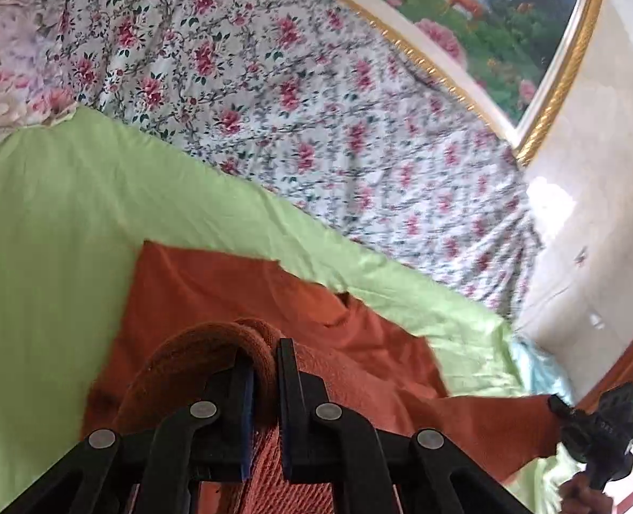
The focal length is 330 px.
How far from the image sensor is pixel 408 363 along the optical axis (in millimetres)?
499

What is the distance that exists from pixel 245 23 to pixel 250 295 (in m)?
0.416

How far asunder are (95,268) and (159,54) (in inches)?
14.16

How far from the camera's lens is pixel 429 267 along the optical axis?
776 millimetres

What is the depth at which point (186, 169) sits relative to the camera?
1.586 ft

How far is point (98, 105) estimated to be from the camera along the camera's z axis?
42.9 cm

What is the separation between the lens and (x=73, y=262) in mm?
263

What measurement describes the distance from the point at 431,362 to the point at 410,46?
2.345 feet

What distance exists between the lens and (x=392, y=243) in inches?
28.16

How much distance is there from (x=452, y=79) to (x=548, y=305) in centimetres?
130.0

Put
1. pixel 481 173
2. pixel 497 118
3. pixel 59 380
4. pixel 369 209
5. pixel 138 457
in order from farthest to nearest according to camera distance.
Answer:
pixel 497 118 → pixel 481 173 → pixel 369 209 → pixel 59 380 → pixel 138 457

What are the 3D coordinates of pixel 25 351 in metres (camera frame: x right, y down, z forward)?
(-0.216, 0.073, 0.170)

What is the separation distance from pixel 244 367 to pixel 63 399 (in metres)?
0.185

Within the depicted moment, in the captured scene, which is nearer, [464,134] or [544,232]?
[464,134]

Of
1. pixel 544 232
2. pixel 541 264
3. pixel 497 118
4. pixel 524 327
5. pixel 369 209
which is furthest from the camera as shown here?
pixel 524 327

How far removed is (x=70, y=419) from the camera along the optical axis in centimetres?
16.3

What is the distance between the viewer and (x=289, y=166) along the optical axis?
57.1cm

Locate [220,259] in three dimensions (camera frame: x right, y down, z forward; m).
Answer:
(-0.119, 0.003, 0.402)

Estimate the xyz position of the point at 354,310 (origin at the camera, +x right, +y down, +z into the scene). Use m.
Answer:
(0.061, 0.082, 0.514)

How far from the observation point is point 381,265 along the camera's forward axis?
67.2cm

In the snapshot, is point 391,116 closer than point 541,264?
Yes

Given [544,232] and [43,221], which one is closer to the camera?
[43,221]

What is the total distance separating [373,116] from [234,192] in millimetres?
283
